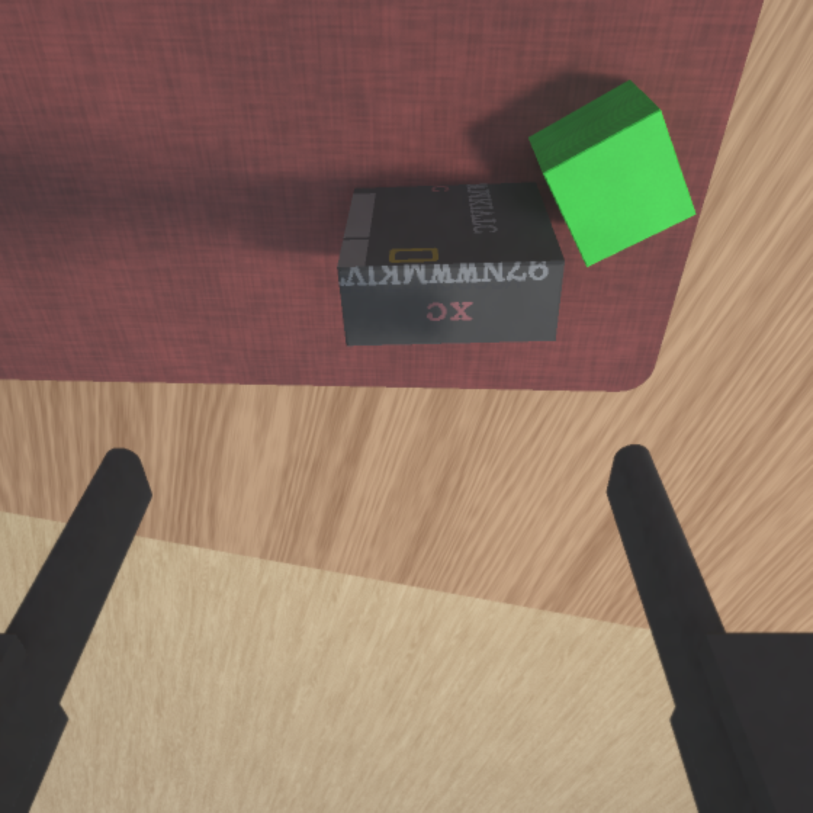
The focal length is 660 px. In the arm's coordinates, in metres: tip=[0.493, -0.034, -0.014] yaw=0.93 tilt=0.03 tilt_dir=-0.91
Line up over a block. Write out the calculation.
Block: at (613, 172)
Going straight down, the gripper lands at: (388, 325)
Gap right in the image ≈ 0.066 m
Gap up in the image ≈ 0.035 m
Image right, in the arm's axes = (cos(yaw), sin(yaw)) = (cos(0.93), sin(0.93)) = (0.598, 0.802)
Image up, in the arm's axes = (-sin(yaw), cos(yaw)) = (-0.802, 0.598)
Move = gap right × image right + gap up × image up = 0.066 × (0.598, 0.802) + 0.035 × (-0.802, 0.598) = (0.011, 0.074) m
Target = tip + move = (0.493, -0.034) + (0.011, 0.074) = (0.504, 0.040) m
Distance to move = √(0.011² + 0.074²) = 0.075 m
Lined up to begin with (within 0.02 m)? 0.075 ≥ 0.02, so no
